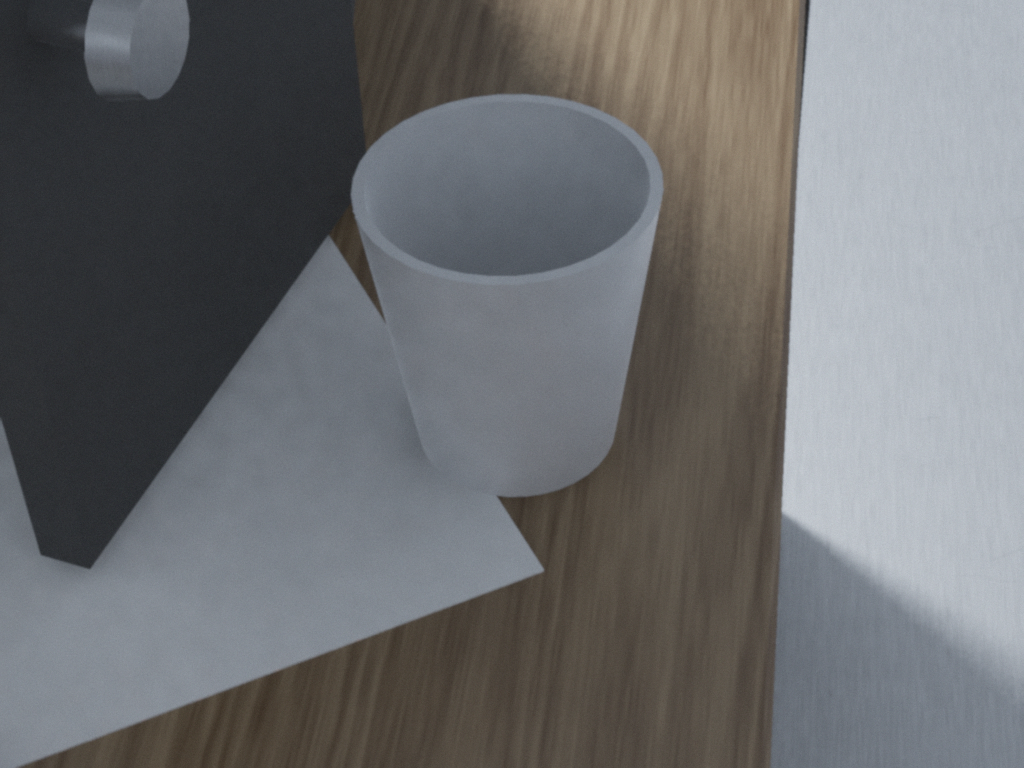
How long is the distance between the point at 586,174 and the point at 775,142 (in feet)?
0.431

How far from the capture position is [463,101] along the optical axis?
1.612 feet

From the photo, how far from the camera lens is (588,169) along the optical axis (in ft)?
1.620

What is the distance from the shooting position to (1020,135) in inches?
69.11

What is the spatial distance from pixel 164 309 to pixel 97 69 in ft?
0.349

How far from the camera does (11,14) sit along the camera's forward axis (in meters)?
0.399

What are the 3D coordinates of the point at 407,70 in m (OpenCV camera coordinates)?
(-0.034, -0.102, 0.644)

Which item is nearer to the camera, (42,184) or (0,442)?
(42,184)

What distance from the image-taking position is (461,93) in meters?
0.633

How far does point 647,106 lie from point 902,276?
1.033 metres

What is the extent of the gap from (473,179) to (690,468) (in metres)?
0.092

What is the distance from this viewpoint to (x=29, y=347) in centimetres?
43.5

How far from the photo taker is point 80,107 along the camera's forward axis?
43.2 centimetres

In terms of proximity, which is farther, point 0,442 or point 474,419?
point 0,442

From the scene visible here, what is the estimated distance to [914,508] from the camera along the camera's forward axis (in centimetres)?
143.2

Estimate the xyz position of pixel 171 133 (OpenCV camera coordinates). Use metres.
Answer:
(-0.081, -0.060, 0.473)

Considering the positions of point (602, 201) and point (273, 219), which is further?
point (273, 219)

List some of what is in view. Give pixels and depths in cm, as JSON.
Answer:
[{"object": "cup", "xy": [520, 341], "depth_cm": 45.5}]
